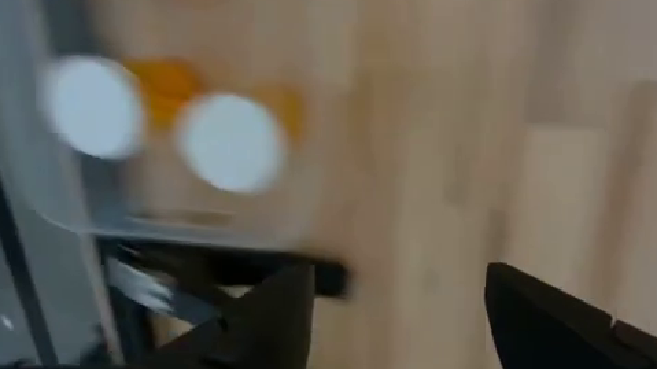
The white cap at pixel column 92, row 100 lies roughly 15.8 centimeters from the fingertips.
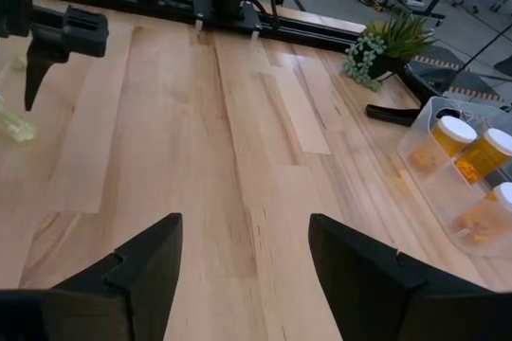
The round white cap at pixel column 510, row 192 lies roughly 35.2 centimeters from the fingertips.
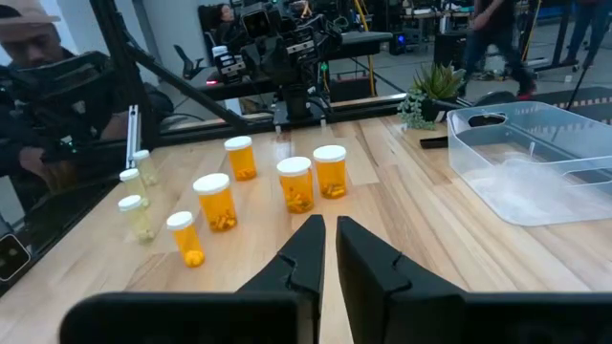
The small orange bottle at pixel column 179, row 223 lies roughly 26.2 centimeters from the fingertips.
